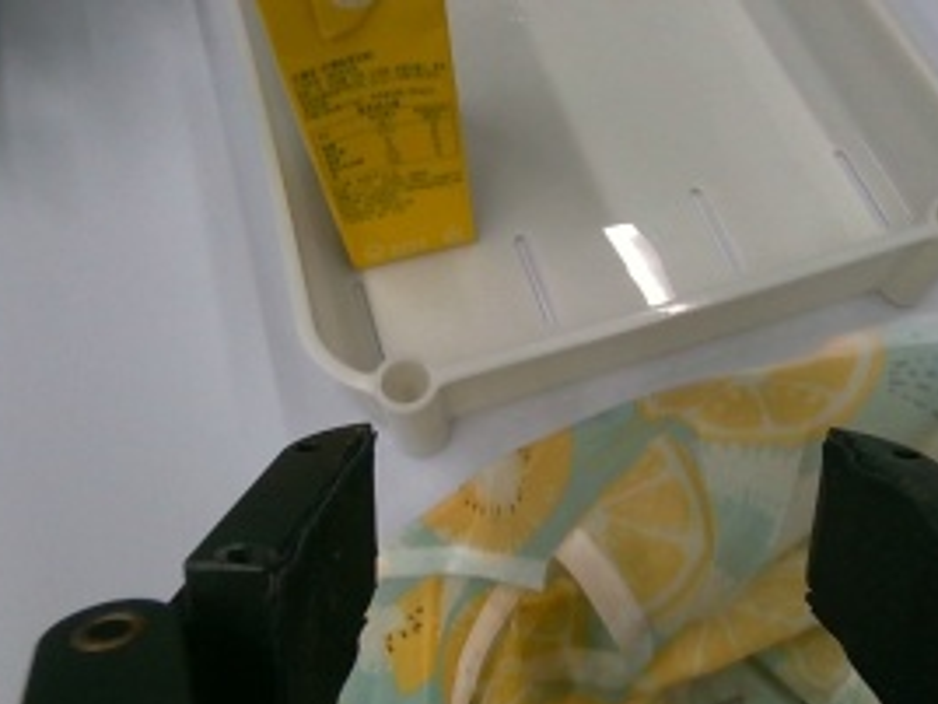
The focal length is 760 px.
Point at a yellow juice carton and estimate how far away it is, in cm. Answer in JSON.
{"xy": [365, 61], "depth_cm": 18.2}
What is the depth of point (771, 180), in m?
0.26
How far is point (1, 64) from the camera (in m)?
0.29
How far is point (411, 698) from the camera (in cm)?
19.6
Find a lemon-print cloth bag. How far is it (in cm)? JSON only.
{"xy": [607, 691], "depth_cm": 15.9}
